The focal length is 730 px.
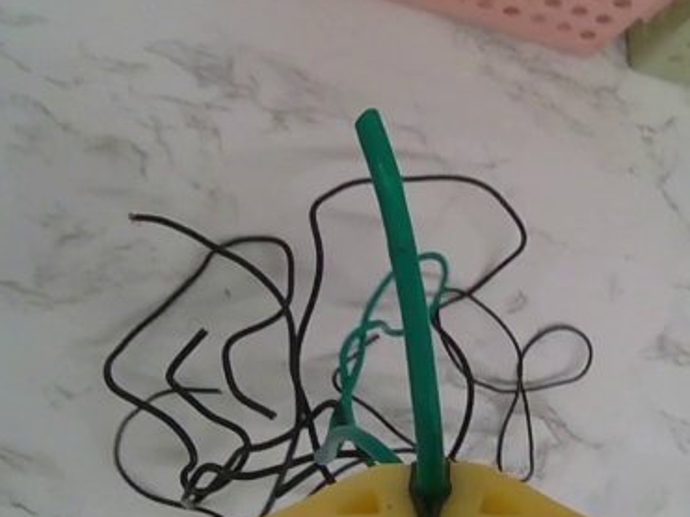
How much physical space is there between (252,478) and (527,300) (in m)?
0.152

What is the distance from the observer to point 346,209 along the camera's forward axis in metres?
0.334

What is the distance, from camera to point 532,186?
1.193 feet

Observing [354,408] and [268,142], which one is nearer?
[354,408]

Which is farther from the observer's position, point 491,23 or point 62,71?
point 491,23

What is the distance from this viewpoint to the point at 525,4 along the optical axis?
35.4cm

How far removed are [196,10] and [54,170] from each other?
9.9 centimetres

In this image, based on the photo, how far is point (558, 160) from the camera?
0.372 meters

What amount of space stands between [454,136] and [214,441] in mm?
184

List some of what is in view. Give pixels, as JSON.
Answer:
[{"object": "green cable", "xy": [402, 259]}]

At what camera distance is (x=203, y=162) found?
1.061 feet

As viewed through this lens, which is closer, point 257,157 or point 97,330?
point 97,330

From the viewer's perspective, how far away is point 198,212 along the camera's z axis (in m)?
0.316

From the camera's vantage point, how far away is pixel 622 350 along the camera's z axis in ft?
1.146

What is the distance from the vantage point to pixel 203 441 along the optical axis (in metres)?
0.290

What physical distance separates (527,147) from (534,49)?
60mm

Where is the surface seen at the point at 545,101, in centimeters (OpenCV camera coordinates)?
(10.7, -8.4, 38.1)

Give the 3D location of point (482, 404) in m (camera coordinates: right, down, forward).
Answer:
(0.063, 0.066, 0.322)
